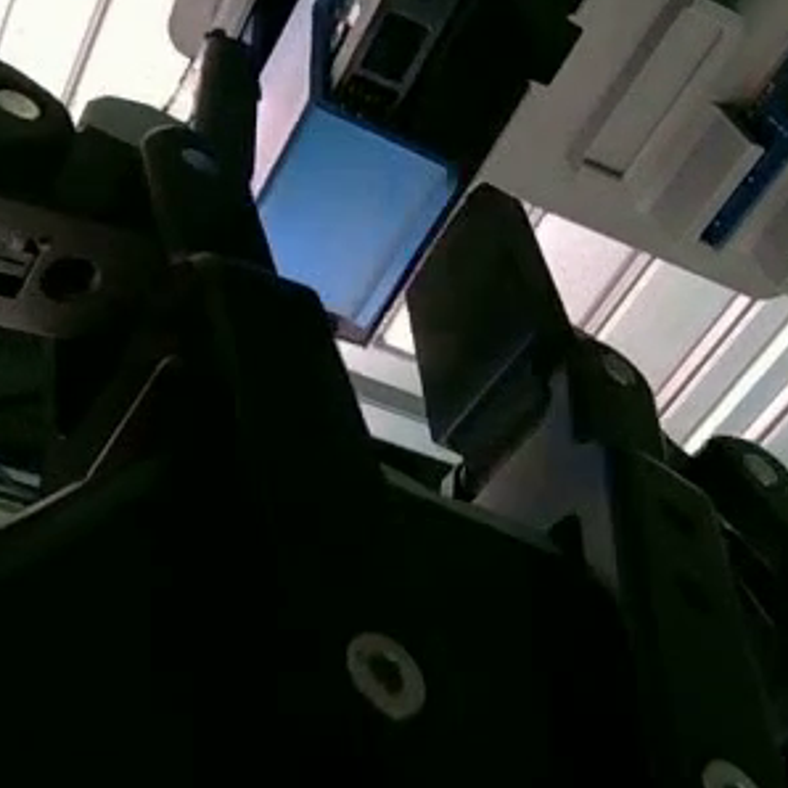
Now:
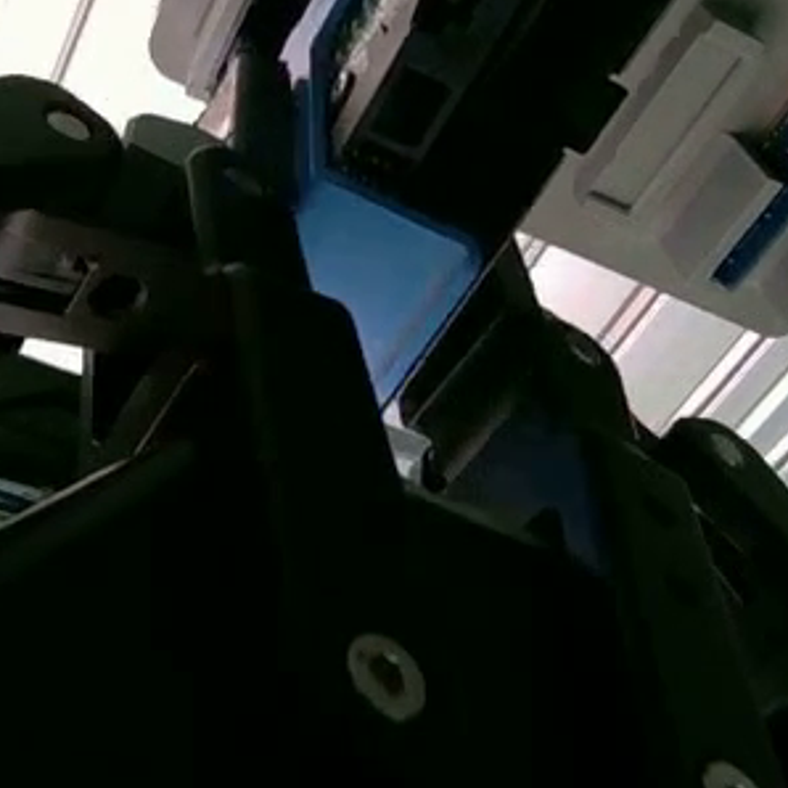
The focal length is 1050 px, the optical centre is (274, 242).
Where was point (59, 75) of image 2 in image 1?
[85, 54]
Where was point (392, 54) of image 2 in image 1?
[377, 1]
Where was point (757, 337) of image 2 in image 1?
[748, 300]
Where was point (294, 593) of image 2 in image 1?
on the gripper
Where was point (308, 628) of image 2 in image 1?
on the gripper
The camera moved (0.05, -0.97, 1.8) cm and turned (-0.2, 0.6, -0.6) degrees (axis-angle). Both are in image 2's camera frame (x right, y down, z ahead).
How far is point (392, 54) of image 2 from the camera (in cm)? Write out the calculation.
In image 1: (377, 1)
Lens distortion: small
Corrected for the turn = (377, 1) rotated by (0.2, -0.6, 0.6) degrees = (369, -2)
Shift in y = -2 - 54 = -56 px
Pixels from centre = -2 - 242 = -244 px
Depth = (focal length × move down - pixels from centre × move ahead) / shift = (1050 × (-0.97) - (-244) × 1.8) / (-56) = (-1018.5 - (-439.2)) / (-56) = -579.3 / (-56) = 10.3 cm
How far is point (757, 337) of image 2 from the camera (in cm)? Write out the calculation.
In image 1: (748, 300)
Lens distortion: small
Corrected for the turn = (748, 300) rotated by (0.2, -0.6, 0.6) degrees = (734, 301)
Shift in y = 301 - 337 = -36 px
Pixels from centre = 301 - 242 = 59 px
Depth = (focal length × move down - pixels from centre × move ahead) / shift = (1050 × (-0.97) - 59 × 1.8) / (-36) = (-1018.5 - 106.2) / (-36) = -1124.7 / (-36) = 31.2 cm
